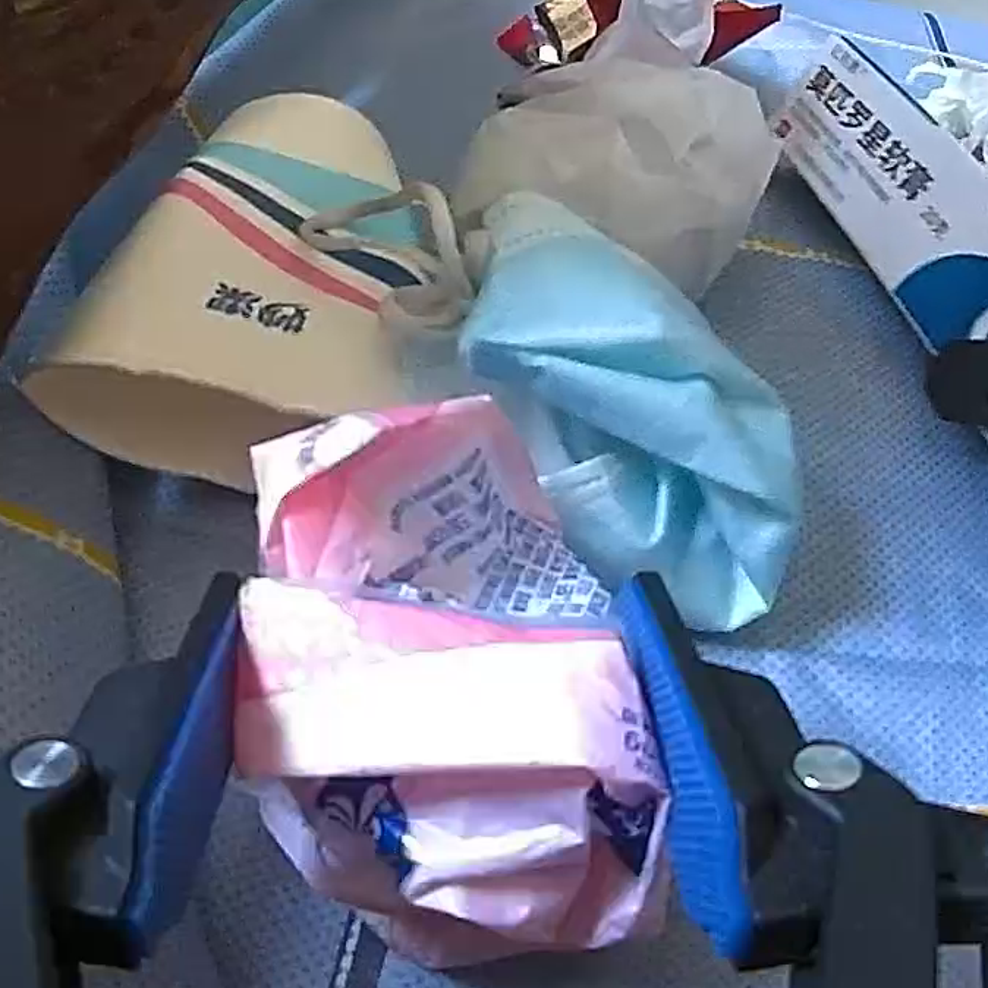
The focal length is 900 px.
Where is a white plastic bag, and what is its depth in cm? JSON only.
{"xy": [631, 148], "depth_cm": 19.2}
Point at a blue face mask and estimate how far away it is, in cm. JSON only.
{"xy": [631, 395], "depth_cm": 14.5}
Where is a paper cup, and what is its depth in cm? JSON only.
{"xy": [219, 295], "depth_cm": 17.4}
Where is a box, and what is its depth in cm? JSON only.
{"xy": [893, 160], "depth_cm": 21.4}
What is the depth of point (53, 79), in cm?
14.8
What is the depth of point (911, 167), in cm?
20.8
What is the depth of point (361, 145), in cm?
20.9
